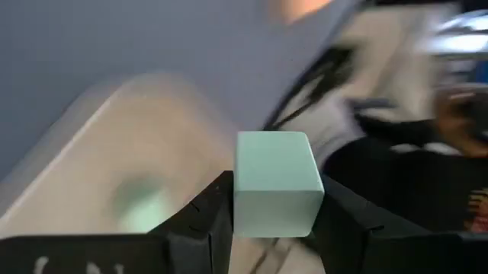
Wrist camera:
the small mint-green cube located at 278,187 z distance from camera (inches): 3.2
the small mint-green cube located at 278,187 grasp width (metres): 0.029
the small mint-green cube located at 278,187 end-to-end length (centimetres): 4.2
